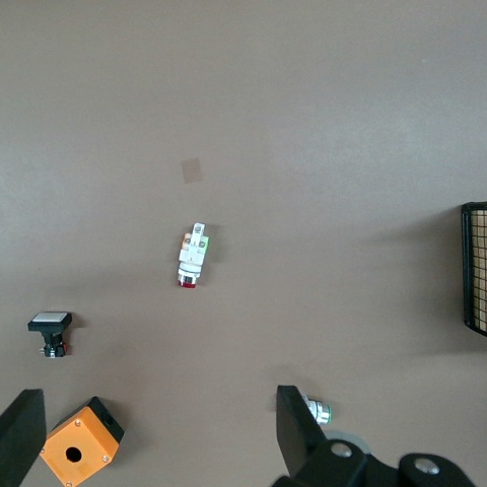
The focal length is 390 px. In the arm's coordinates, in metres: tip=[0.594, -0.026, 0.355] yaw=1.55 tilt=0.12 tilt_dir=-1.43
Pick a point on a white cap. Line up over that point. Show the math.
White cap: at (51, 329)
Spot straight below the gripper: (212, 264)
Gap right in the image ≈ -0.214 m
Gap up in the image ≈ -0.082 m
Image right, in the arm's axes = (cos(yaw), sin(yaw)) = (cos(1.55), sin(1.55)) = (0.021, 1.000)
Image up, in the arm's axes = (-sin(yaw), cos(yaw)) = (-1.000, 0.021)
Move = gap right × image right + gap up × image up = -0.214 × (0.021, 1.000) + (-0.082) × (-1.000, 0.021) = (0.078, -0.216) m
New position = tip + move = (0.594, -0.026) + (0.078, -0.216) = (0.672, -0.242) m
Length of the move = √(0.078² + (-0.216)²) = 0.230 m
Already lined up (within 0.02 m)? 0.230 ≥ 0.02, so no
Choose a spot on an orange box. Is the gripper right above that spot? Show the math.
Orange box: at (76, 446)
Spot straight below the gripper: (212, 264)
Gap right in the image ≈ -0.174 m
Gap up in the image ≈ -0.229 m
Image right, in the arm's axes = (cos(yaw), sin(yaw)) = (cos(1.55), sin(1.55)) = (0.021, 1.000)
Image up, in the arm's axes = (-sin(yaw), cos(yaw)) = (-1.000, 0.021)
Move = gap right × image right + gap up × image up = -0.174 × (0.021, 1.000) + (-0.229) × (-1.000, 0.021) = (0.225, -0.179) m
New position = tip + move = (0.594, -0.026) + (0.225, -0.179) = (0.819, -0.205) m
Length of the move = √(0.225² + (-0.179)²) = 0.288 m
Lined up (within 0.02 m)? 0.288 ≥ 0.02, so no
